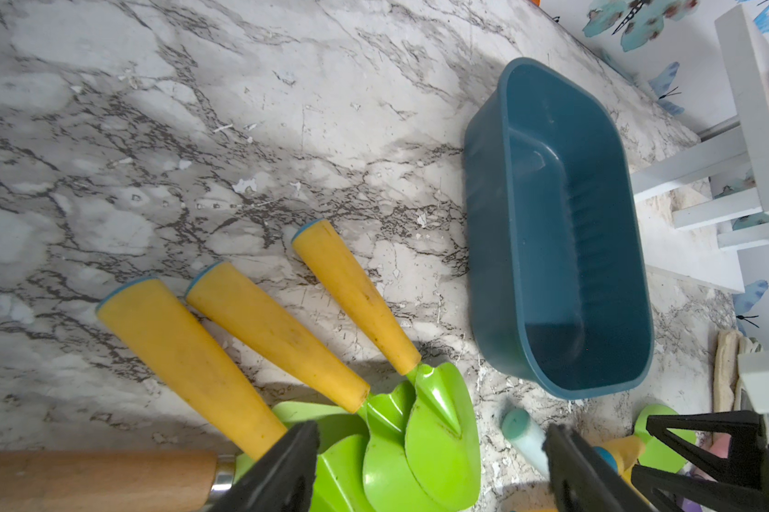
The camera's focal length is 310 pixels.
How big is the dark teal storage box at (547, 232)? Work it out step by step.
Real span ~ 23.6 cm
Endpoints: (520, 58), (573, 399)
Span in the image = sqrt((573 - 520)**2 + (399 - 58)**2) = 345 px
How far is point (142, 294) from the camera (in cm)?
13.4
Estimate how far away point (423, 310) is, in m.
0.232
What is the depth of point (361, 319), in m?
0.182
